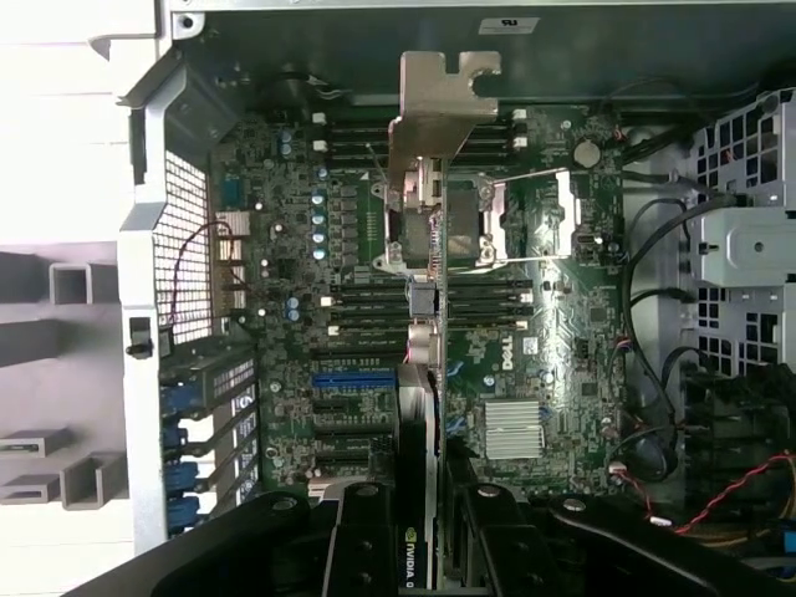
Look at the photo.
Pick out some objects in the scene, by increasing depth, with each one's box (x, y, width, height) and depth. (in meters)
- black cable: [597, 76, 116, 47], 0.343 m
- grey plastic part: [49, 262, 69, 43], 0.354 m
- black cable: [660, 346, 55, 42], 0.362 m
- grey plastic part: [0, 428, 73, 32], 0.366 m
- grey plastic part: [0, 474, 60, 31], 0.367 m
- grey plastic part: [60, 453, 67, 57], 0.372 m
- silver heatsink: [485, 400, 57, 60], 0.376 m
- green computer motherboard: [211, 106, 411, 389], 0.378 m
- black cable: [631, 287, 65, 19], 0.386 m

